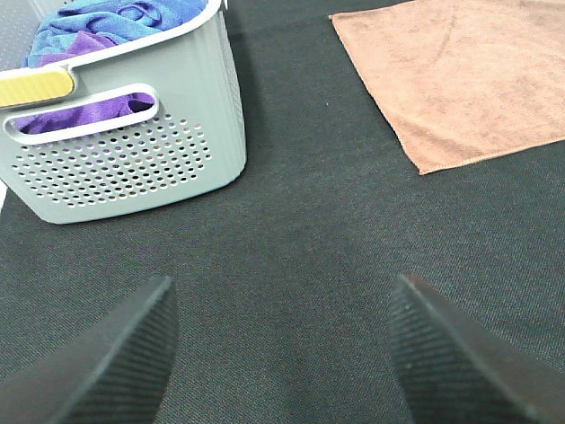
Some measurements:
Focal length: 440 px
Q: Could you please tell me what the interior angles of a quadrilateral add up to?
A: The interior angles of a quadrilateral add up to 360 degrees.
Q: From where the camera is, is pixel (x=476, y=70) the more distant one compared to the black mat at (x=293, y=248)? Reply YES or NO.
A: YES
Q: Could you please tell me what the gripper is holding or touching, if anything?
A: The gripper doesn't appear to be holding anything.
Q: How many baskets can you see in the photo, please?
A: One basket
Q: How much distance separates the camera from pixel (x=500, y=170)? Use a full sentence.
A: Pixel (x=500, y=170) appears at a camera distance of 454 mm.
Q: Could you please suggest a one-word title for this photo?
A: Laundry
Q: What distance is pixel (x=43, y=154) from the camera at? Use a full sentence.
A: The camera is separated from pixel (x=43, y=154) by 383 mm.
